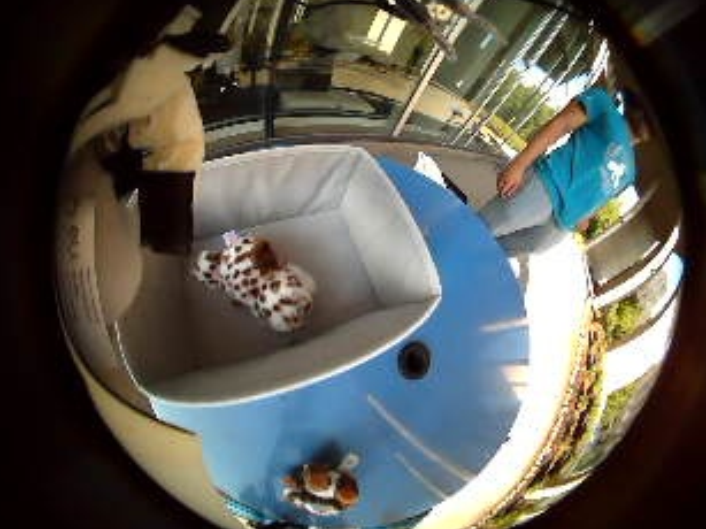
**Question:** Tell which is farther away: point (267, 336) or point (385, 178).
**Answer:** point (267, 336)

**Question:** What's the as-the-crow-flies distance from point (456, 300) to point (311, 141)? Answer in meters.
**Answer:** 1.428 meters

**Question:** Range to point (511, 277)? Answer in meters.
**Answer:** 0.456 meters

